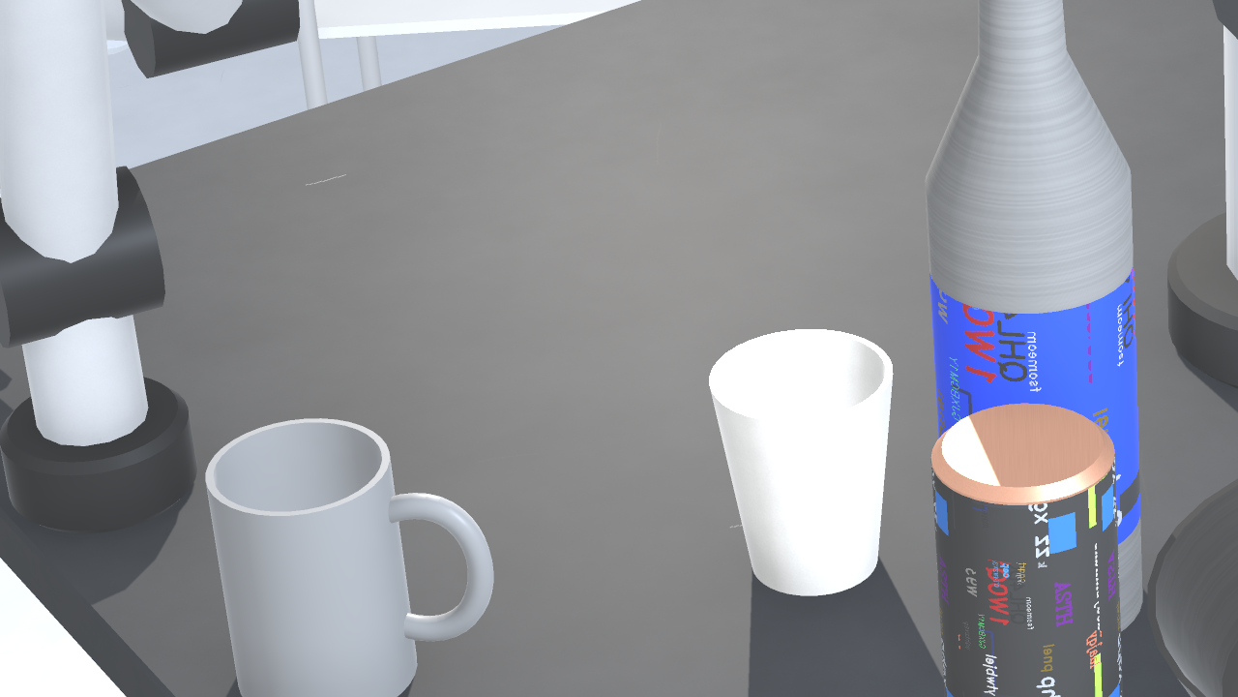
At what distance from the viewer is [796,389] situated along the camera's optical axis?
1650mm

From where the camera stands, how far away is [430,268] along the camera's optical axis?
6.224 feet

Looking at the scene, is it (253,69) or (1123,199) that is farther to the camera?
(253,69)

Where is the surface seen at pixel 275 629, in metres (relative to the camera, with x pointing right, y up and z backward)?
(-0.131, -0.107, -1.567)

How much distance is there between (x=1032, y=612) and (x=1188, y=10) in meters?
0.654

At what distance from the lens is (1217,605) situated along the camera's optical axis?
1.570 m

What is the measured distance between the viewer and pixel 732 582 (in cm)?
164.7

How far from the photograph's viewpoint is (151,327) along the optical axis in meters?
1.871

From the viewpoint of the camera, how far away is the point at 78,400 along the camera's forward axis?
1704 mm

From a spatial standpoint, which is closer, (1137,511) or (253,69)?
(1137,511)

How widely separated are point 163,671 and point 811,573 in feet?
0.848

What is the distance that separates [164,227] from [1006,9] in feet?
1.968

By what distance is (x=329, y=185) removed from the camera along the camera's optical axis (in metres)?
1.979

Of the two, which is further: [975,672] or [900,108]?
[900,108]

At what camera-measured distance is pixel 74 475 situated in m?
1.703

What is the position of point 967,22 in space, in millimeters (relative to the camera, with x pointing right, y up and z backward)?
(175, 164, -2073)

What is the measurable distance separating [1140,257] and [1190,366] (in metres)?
0.099
